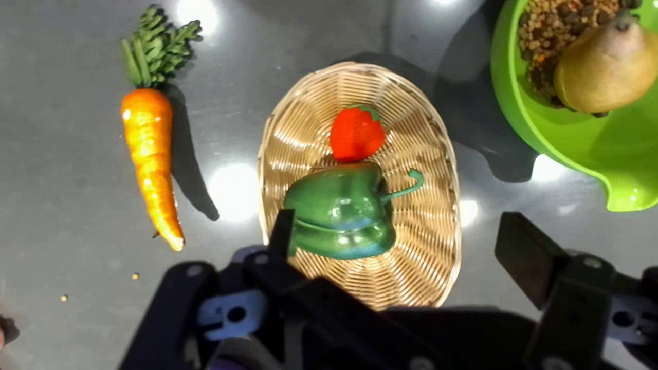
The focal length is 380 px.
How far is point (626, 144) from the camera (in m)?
0.307
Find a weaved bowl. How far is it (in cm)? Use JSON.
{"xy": [421, 232], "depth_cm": 33.8}
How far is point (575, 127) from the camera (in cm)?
32.7
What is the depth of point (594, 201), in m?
0.355
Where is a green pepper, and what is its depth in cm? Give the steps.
Location: (340, 210)
Edges: (351, 164), (357, 258)
Span in pixels = √((357 - 351)² + (258 - 164)²) = 94 px
Actual span ≈ 7.0 cm
Distance = focal length × actual span / span in pixels = 380 × 7.0 / 94 = 28.3 cm
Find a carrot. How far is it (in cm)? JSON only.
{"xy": [149, 139], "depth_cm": 31.1}
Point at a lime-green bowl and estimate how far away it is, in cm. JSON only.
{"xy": [575, 139], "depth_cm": 32.2}
